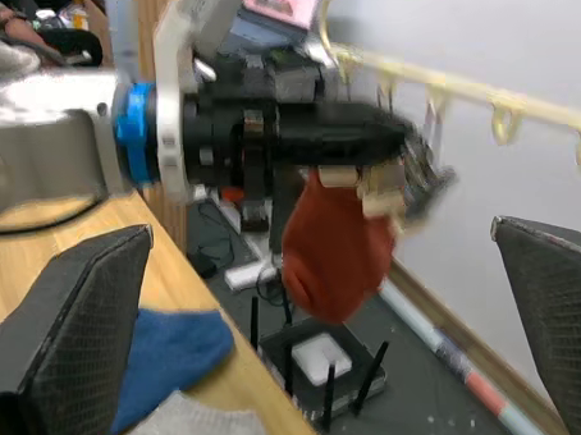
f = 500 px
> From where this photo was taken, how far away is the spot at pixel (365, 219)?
I'd say 299 millimeters.
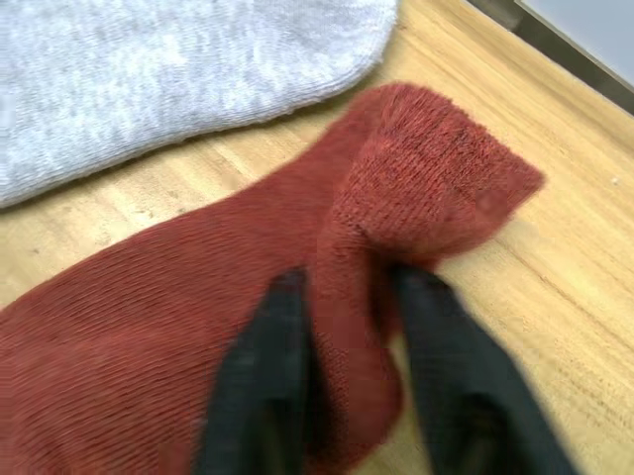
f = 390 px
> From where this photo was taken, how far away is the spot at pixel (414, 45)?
I'd say 148 millimeters.
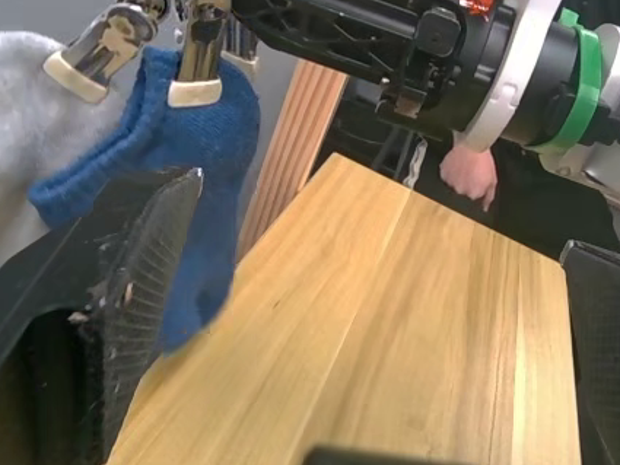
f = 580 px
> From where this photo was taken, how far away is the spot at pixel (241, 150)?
I'd say 214 millimeters.
